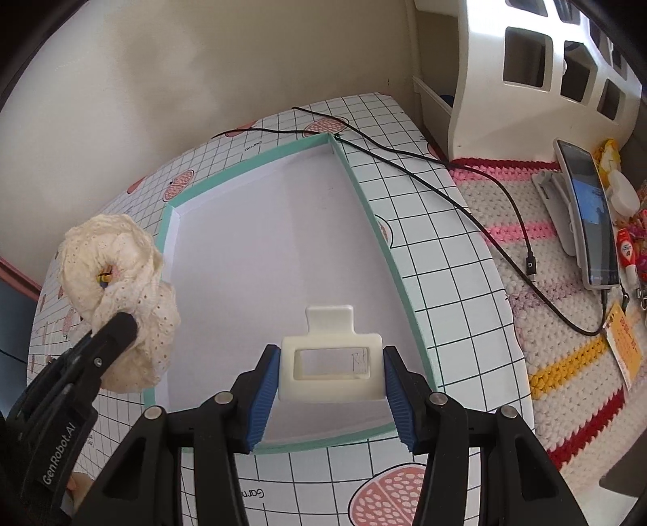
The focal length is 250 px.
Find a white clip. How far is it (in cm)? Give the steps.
Location: (331, 329)
Edges: (328, 305), (332, 402)
Apparent size = sqrt((332 - 328)^2 + (402 - 305)^2) = 97 px
Physical size ≈ 4.9 cm
Distance = focal length * physical size / apparent size = 250 * 4.9 / 97 = 12.6 cm
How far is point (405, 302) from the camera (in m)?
0.155
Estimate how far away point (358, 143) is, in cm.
27.5
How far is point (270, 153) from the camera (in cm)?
25.9
